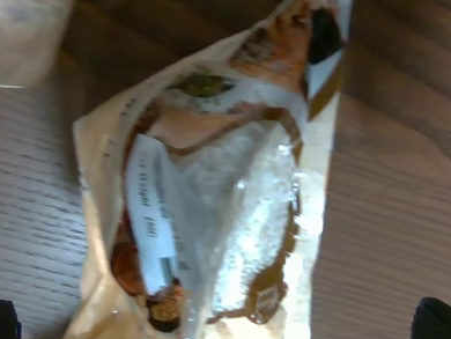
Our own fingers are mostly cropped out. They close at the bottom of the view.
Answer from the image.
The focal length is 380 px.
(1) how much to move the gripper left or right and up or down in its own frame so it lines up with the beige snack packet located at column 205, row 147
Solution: right: 0.003 metres and up: 0.043 metres
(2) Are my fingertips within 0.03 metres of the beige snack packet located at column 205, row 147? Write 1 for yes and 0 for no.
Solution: 0
